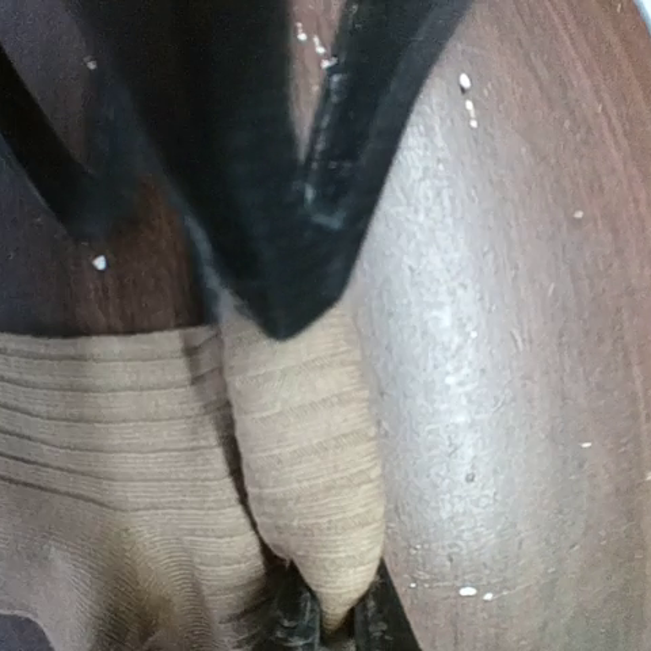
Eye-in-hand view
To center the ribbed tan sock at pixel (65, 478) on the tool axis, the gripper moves 6.1 cm left and 2.2 cm up.
